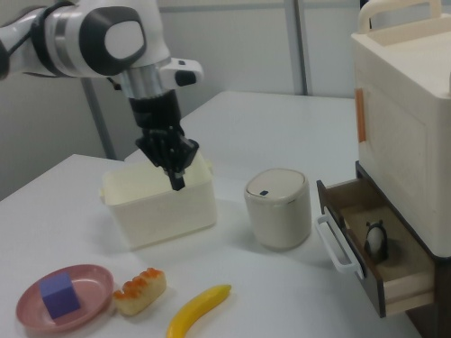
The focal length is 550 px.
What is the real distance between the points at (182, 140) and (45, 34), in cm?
25.1
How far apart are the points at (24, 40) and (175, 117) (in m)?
0.240
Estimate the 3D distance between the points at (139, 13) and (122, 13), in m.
0.039
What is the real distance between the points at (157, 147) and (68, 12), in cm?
25.7
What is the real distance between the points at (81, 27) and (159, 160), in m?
0.281
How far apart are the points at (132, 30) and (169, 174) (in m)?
0.268
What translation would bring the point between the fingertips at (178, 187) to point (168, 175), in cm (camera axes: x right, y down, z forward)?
-1.3, -2.1, -2.1
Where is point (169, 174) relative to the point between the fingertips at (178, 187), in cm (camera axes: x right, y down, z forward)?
-1.1, -2.2, -2.3
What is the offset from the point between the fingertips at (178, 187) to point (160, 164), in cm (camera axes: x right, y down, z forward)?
-2.6, -3.9, -2.7
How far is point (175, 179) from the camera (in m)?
0.953
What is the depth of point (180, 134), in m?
0.900
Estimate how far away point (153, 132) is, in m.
0.913
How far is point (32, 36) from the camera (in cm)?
74.8
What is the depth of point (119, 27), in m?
0.735
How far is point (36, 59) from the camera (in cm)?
76.2
